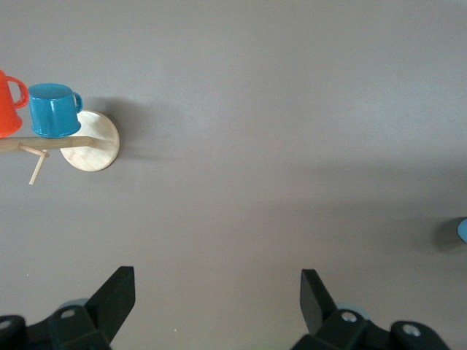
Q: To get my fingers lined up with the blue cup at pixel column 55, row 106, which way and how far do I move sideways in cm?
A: 27.9 left
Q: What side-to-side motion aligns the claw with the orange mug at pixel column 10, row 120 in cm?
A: 27.6 left
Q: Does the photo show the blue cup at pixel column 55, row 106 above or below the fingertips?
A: above
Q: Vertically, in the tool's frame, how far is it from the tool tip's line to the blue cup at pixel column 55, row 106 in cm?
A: 15.2 up
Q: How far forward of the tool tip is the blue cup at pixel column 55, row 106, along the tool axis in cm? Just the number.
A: 29.9
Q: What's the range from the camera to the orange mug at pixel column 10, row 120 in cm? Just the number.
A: 35.6
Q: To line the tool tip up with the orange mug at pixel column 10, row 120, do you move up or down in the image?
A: up
